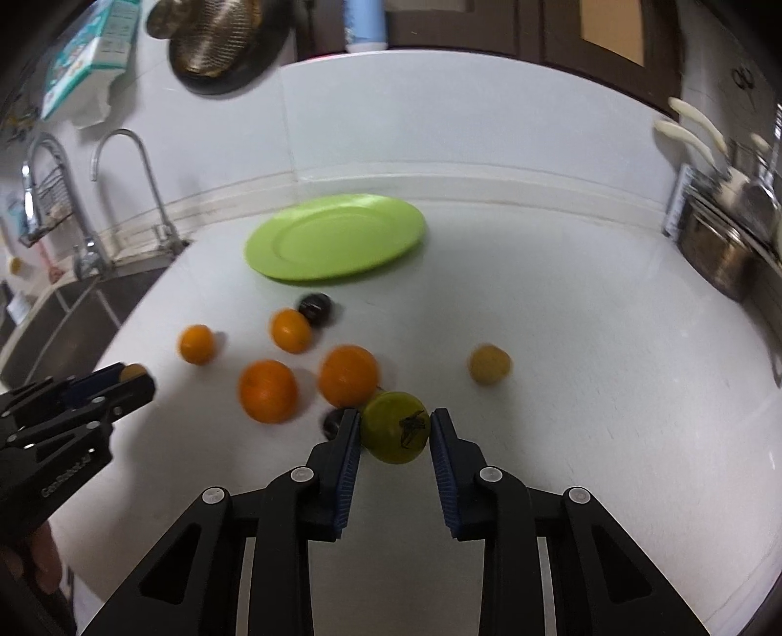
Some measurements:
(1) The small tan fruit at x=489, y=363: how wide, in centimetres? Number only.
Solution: 2.7
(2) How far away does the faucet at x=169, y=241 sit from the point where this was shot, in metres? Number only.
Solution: 0.384
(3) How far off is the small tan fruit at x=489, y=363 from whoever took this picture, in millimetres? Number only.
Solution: 188
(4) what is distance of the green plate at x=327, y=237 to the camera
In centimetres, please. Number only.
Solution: 35.0
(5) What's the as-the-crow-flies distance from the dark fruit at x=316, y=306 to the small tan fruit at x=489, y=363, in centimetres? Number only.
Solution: 13.7
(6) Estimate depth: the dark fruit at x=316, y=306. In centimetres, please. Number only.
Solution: 23.2
